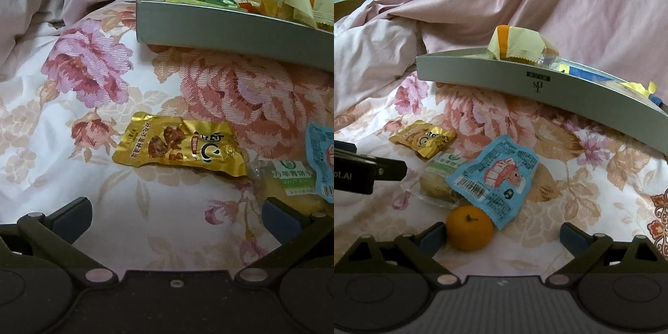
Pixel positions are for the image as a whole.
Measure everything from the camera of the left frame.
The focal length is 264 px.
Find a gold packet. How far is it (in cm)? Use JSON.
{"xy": [179, 145], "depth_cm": 20.7}
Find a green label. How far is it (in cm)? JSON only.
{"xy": [288, 181], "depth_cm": 17.0}
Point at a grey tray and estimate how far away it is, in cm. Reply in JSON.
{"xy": [280, 44], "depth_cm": 18.8}
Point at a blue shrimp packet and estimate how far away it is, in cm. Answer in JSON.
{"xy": [332, 164], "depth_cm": 18.7}
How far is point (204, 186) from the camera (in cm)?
19.0
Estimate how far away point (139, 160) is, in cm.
20.3
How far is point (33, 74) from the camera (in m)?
0.27
